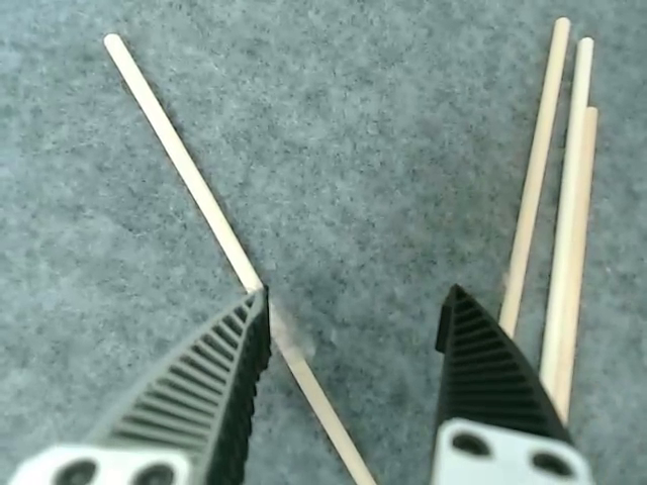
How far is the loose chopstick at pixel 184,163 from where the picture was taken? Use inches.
Approximately 5.8 inches.
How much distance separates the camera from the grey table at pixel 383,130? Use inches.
The camera is 6.4 inches from the grey table at pixel 383,130.
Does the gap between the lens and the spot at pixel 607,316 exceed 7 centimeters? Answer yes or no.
Yes
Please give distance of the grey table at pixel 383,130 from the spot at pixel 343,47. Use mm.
I'd say 33 millimeters.
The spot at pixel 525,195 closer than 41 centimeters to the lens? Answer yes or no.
Yes
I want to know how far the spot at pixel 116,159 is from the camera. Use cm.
Around 14.7 centimeters.
